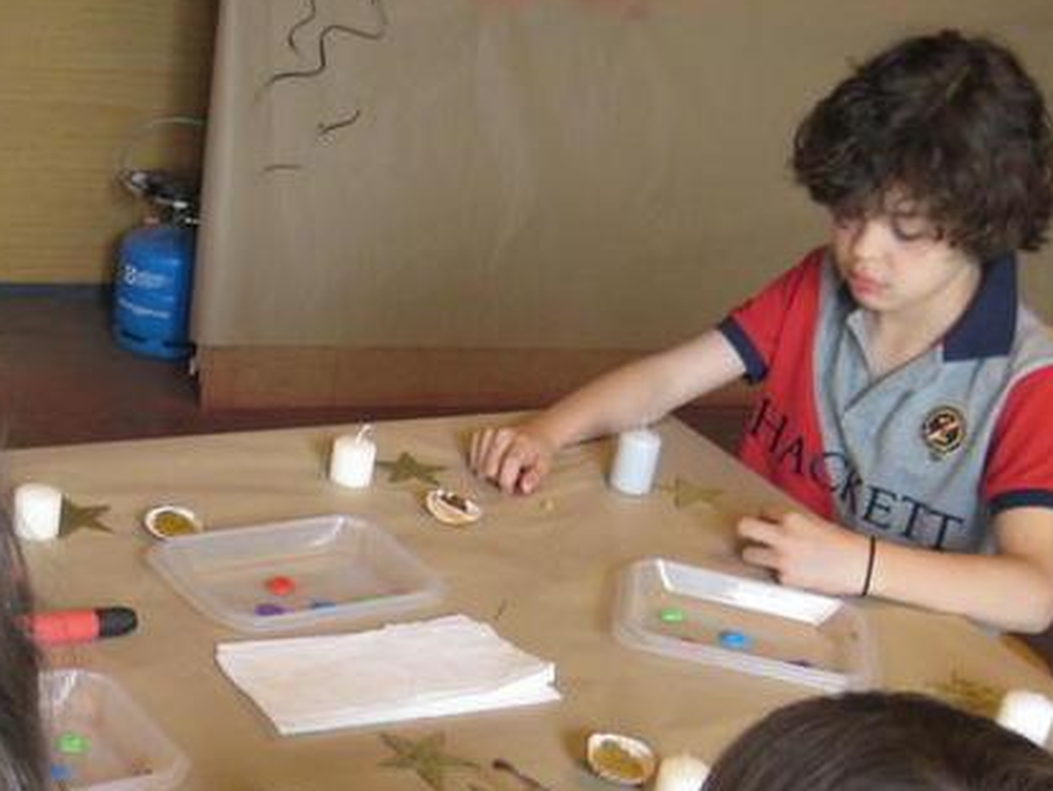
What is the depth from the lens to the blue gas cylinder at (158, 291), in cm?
387.3
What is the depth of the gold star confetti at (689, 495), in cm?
177.4
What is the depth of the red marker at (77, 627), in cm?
129.7
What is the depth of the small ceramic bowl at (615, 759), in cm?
125.0
